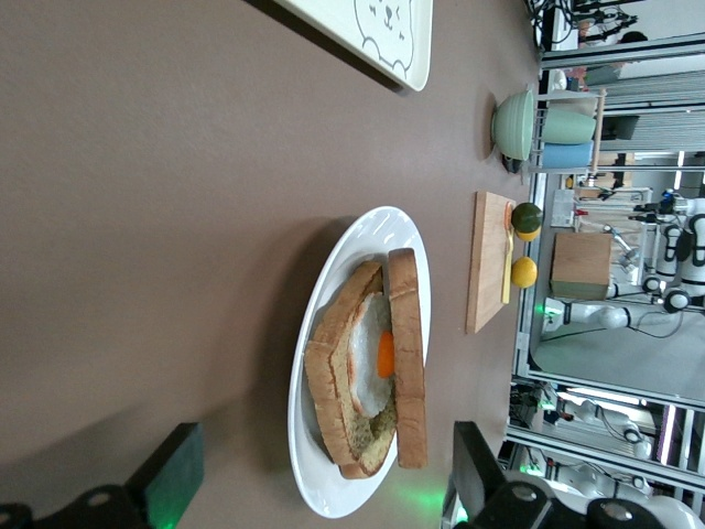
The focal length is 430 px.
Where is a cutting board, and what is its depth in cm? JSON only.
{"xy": [486, 303], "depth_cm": 77.2}
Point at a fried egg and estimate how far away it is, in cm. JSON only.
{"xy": [370, 342], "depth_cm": 29.4}
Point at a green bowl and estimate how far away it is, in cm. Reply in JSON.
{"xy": [512, 120], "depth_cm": 71.6}
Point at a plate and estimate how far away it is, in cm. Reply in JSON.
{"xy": [386, 228], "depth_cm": 32.3}
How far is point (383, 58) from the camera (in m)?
0.343
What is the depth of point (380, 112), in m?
0.358
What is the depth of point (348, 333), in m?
0.276
